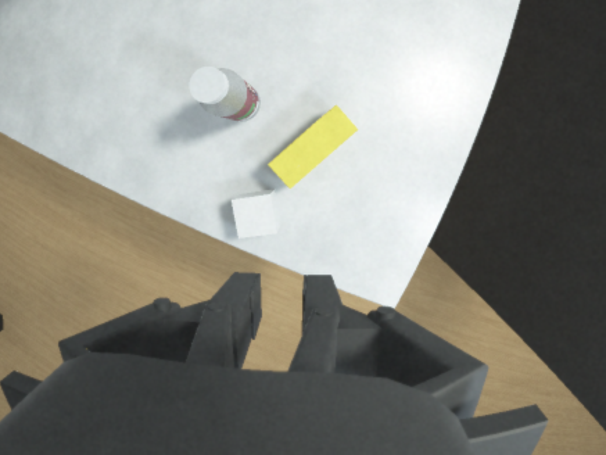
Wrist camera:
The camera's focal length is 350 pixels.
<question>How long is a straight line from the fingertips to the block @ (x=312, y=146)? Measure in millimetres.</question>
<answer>255 millimeters</answer>
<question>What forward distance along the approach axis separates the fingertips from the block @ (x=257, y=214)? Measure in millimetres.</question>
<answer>257 millimeters</answer>
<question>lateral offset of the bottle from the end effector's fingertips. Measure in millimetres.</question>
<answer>left 59 millimeters</answer>
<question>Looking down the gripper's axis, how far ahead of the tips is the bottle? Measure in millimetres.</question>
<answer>185 millimeters</answer>
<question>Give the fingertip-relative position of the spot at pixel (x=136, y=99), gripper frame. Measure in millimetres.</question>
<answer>left 217 millimeters, then up 121 millimeters, then forward 298 millimeters</answer>
